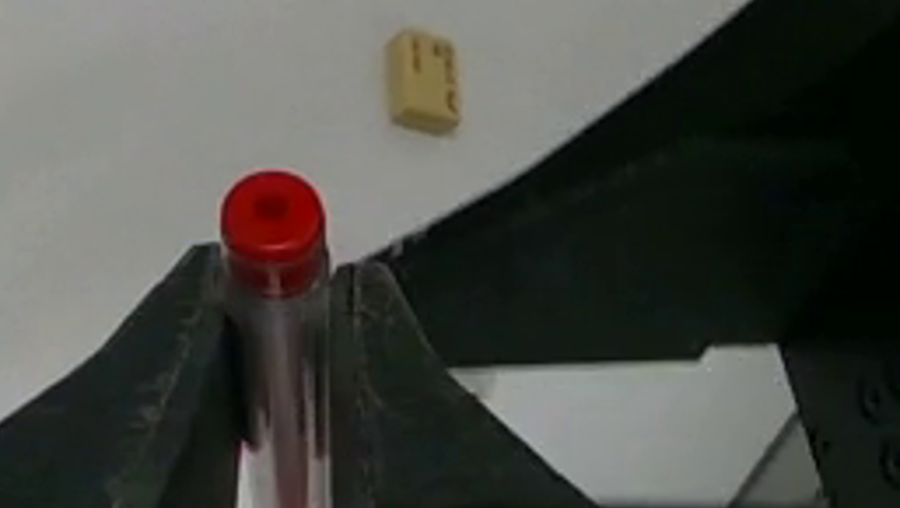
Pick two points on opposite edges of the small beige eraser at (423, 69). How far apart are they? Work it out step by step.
Physical size ≈ 3.6 cm
Opposite edges: (423, 29), (423, 131)
Size in the image = 131 - 29 = 102 px
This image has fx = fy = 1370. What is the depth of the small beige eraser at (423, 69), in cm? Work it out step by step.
Depth = focal length * physical size / size in the image = 1370 * 3.6 / 102 = 48.4 cm
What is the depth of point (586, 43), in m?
0.530
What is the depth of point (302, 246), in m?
0.108
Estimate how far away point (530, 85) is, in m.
0.503
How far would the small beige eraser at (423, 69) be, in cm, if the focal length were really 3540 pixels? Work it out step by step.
Depth = focal length * physical size / size in the image = 3540 * 3.6 / 102 = 124.9 cm
